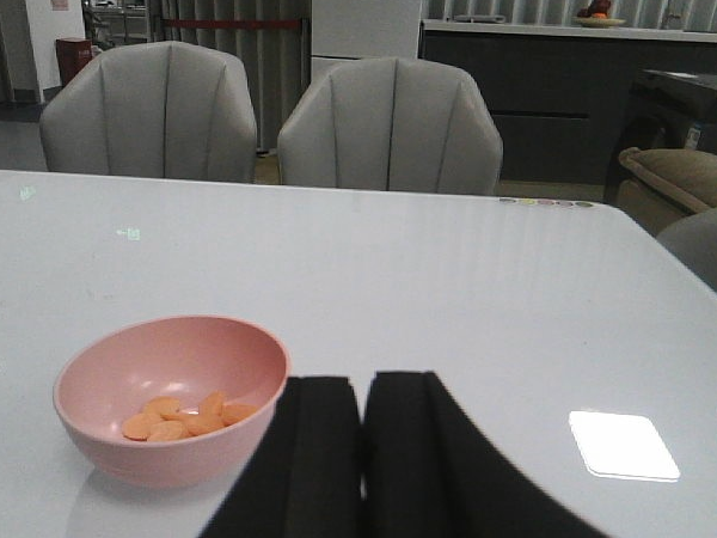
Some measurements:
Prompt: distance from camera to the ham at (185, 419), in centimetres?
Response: About 38.8 cm.

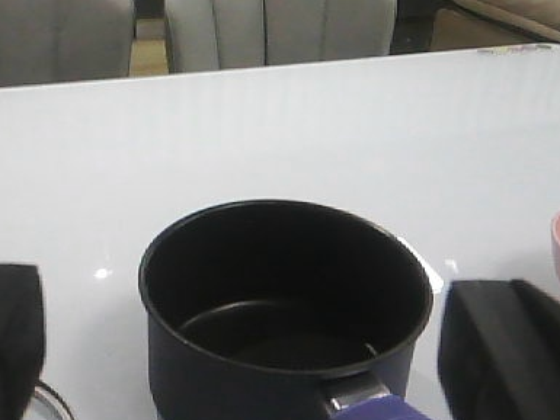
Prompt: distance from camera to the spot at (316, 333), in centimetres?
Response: About 50.7 cm.

